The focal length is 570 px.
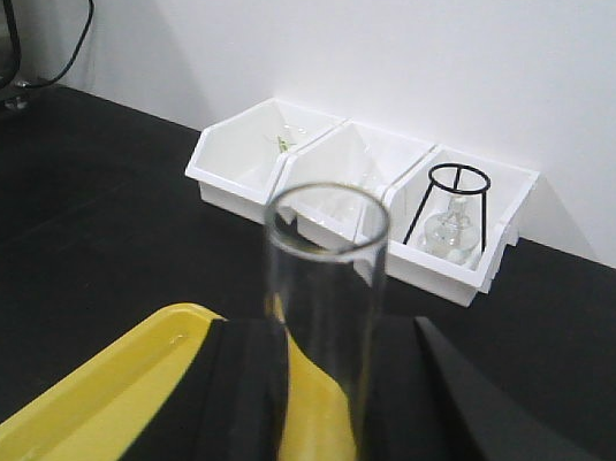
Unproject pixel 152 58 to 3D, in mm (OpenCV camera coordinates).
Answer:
(-308, -343, 1125)

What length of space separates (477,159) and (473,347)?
1.016 ft

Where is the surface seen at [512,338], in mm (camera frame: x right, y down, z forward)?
(245, 130, 687)

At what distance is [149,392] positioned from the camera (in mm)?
596

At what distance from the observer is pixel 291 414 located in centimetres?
10.5

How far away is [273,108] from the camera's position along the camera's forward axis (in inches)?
39.01

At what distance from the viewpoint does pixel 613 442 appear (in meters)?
0.57

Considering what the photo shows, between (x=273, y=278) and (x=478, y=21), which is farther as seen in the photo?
(x=478, y=21)

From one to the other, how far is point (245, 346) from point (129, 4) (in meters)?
1.14

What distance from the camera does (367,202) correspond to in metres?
0.11

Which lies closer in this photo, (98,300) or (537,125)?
(98,300)

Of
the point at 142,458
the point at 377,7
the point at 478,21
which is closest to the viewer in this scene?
the point at 142,458

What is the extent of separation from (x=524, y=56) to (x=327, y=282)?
29.95 inches

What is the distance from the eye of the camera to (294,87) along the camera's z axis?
0.98 m

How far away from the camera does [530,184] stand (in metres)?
0.78

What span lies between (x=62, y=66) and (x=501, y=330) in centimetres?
108.8

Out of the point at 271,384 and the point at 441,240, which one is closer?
the point at 271,384

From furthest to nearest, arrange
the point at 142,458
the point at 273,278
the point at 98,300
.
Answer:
the point at 98,300 → the point at 273,278 → the point at 142,458

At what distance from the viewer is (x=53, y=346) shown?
0.64 meters

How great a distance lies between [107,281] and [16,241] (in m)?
0.17

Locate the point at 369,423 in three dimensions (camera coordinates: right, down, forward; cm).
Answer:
(1.0, 3.0, 9.1)

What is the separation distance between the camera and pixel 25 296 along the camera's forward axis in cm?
71.0

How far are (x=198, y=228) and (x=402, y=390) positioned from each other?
2.552ft
